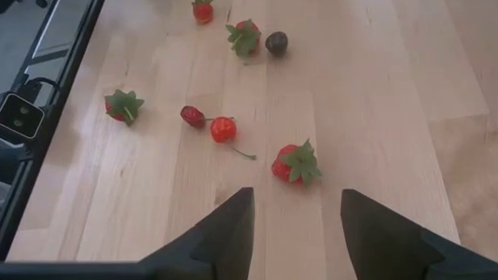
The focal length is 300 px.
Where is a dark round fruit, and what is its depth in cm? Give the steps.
Location: (276, 43)
Endpoints: (276, 32), (276, 57)
Apparent size = 57 - 32 = 25 px
Actual size ≈ 2.5 cm
Distance = focal length * actual size / apparent size = 300 * 2.5 / 25 = 30.0 cm
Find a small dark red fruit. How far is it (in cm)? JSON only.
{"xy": [192, 117], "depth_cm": 30.0}
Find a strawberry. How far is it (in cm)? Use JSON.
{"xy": [294, 163], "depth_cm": 23.7}
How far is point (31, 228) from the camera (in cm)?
31.7
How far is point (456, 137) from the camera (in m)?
0.238
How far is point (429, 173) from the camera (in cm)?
23.2
